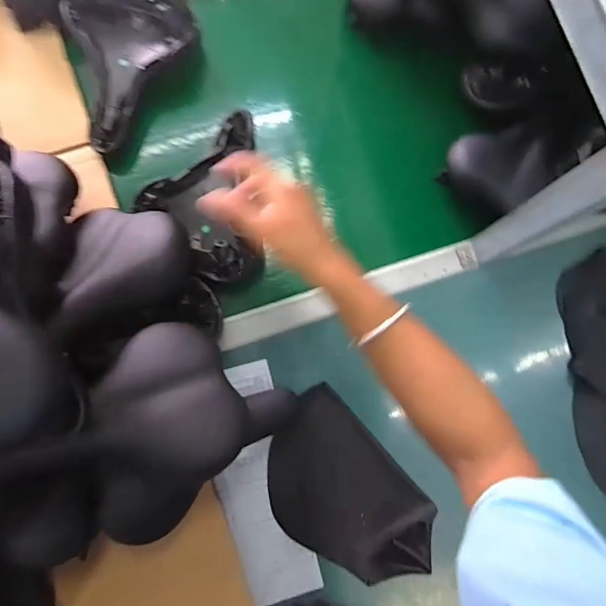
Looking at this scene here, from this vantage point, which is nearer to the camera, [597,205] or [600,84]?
[600,84]

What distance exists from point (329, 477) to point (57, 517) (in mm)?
314

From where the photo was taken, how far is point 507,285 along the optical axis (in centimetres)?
64.2

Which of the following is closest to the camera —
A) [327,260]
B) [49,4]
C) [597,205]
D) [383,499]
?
[327,260]

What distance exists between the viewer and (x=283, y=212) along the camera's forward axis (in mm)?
339

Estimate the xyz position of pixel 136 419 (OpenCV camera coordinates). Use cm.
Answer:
(-15.7, 11.0, 37.8)

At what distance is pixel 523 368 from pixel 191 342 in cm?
51.6

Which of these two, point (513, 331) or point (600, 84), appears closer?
point (600, 84)

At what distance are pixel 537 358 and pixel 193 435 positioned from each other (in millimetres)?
522

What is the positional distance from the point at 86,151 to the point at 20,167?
0.428ft

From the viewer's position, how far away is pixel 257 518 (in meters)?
0.52

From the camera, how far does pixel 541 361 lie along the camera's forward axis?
2.013 feet

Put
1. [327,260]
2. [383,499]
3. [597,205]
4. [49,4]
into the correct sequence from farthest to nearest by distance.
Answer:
[49,4], [383,499], [597,205], [327,260]

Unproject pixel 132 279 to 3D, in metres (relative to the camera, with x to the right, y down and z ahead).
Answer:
(-0.204, -0.028, 0.480)

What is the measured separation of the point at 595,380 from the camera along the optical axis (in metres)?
0.57

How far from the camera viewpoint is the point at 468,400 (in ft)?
1.06

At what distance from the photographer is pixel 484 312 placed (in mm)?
676

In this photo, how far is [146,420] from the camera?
0.38 meters

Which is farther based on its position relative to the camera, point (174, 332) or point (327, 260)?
point (174, 332)

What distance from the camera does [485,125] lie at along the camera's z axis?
606 millimetres

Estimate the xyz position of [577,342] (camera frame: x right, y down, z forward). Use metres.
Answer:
(0.402, 0.057, 0.588)

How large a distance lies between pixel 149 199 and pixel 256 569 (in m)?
0.49

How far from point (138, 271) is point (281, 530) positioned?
0.37 m
